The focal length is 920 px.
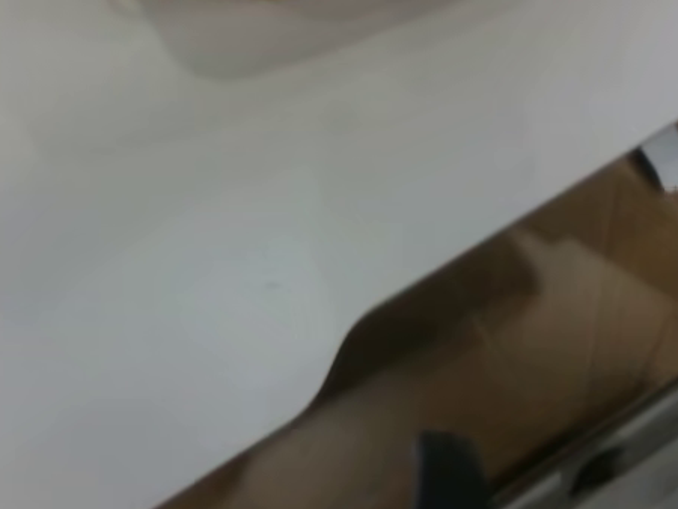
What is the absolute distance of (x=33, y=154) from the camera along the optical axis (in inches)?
17.83

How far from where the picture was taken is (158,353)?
429 mm

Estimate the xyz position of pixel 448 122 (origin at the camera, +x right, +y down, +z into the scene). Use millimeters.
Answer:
(55, -67, 473)

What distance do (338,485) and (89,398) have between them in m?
0.822

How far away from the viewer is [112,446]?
415 mm

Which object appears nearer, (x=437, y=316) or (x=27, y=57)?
(x=27, y=57)

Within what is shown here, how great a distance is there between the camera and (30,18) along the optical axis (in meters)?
0.470

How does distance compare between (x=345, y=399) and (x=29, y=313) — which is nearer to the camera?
(x=29, y=313)

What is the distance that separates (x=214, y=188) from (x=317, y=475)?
0.812 metres

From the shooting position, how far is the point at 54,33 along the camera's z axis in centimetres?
47.0

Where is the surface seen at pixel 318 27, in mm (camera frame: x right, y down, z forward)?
(-11, -118, 483)

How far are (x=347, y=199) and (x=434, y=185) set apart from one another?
0.044 m

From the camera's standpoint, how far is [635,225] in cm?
133.5

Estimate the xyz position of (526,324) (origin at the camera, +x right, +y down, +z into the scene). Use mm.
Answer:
(258, 97, 1286)

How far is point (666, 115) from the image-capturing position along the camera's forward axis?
0.484 meters

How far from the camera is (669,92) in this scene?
0.489m

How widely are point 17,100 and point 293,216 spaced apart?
150 mm

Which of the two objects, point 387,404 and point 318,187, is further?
point 387,404

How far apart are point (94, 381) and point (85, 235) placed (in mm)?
72

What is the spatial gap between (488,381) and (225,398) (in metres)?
0.881

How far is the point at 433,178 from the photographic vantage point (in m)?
0.463
